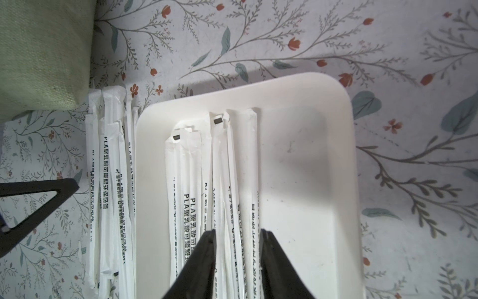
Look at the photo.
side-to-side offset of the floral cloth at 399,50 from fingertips 126 mm to the right
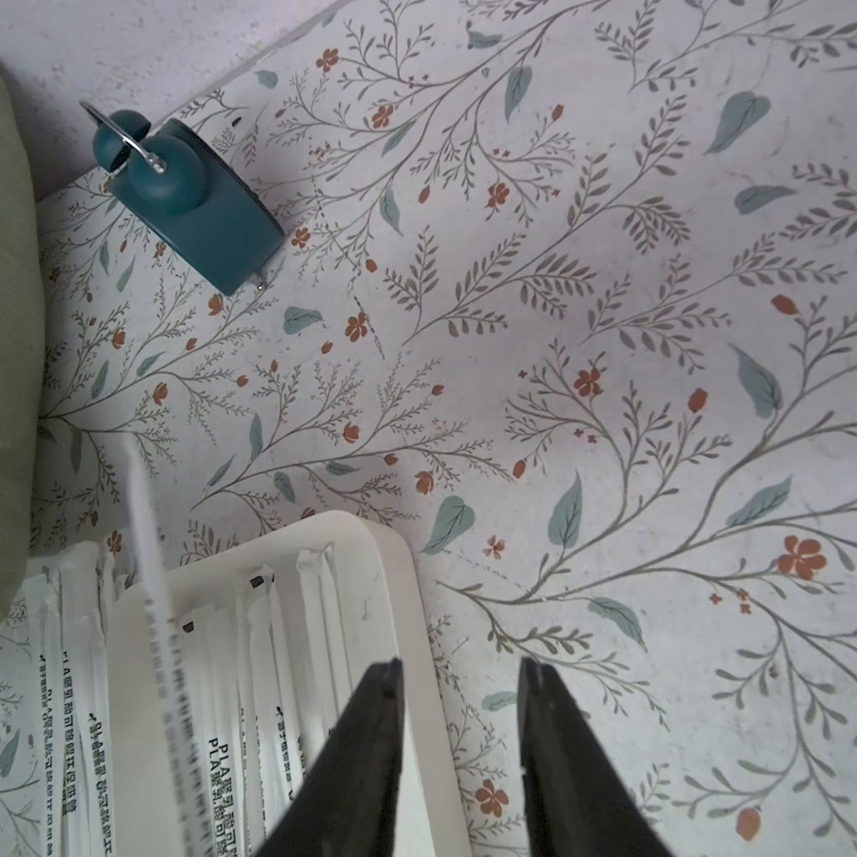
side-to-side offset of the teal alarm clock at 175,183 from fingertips 154 mm to the left
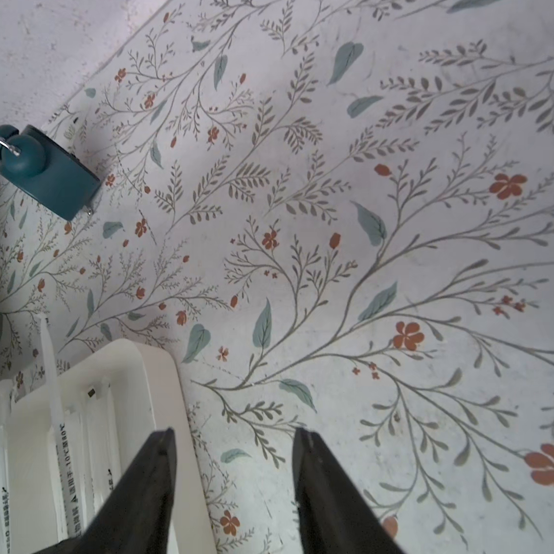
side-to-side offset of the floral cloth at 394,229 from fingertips 97 mm to the right
